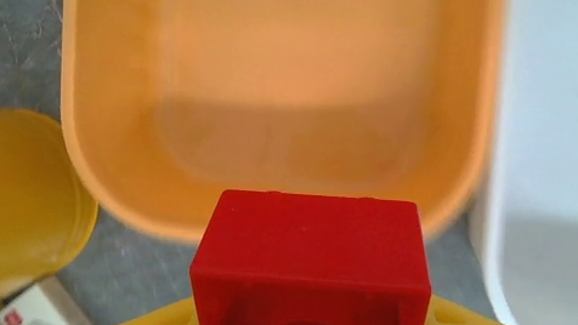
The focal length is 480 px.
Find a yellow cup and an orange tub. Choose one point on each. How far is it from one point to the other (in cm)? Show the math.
Yellow cup: pixel (9, 211), depth ~ 18.6 cm
Orange tub: pixel (283, 17), depth ~ 23.8 cm
Gap across the image ~ 13.9 cm
Depth gap = 23.8 - 18.6 = 5.2 cm
Straight-line distance = sqrt(gap across the image**2 + depth gap**2) = sqrt(13.9**2 + 5.2**2) = 14.8 cm
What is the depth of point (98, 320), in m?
0.259
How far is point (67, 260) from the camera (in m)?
0.251
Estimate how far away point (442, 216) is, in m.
0.177
